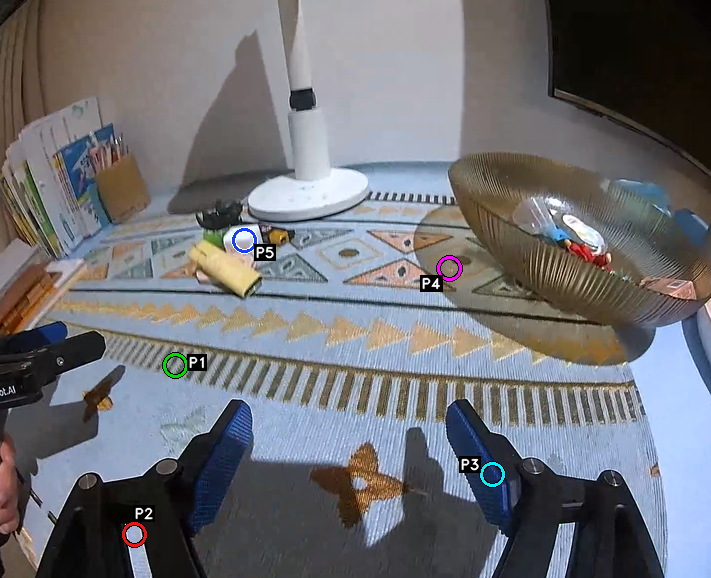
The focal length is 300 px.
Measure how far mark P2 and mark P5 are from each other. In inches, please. about 9.6 in
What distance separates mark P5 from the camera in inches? about 10.3 in
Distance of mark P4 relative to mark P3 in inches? about 7.7 in
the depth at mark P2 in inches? about 3.4 in
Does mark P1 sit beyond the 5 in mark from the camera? yep
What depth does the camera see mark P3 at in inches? about 2.6 in
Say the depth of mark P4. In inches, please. about 9.7 in
